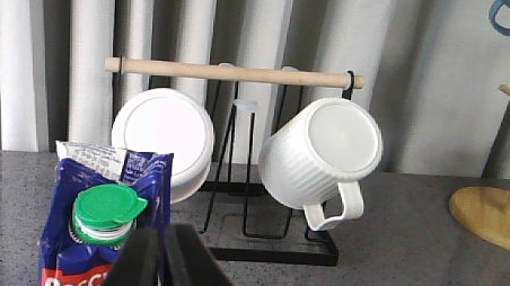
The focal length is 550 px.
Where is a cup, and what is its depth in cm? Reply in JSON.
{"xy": [321, 155], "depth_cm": 45.5}
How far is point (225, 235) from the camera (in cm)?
56.5
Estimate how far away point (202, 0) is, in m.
0.618
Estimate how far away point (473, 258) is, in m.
0.580
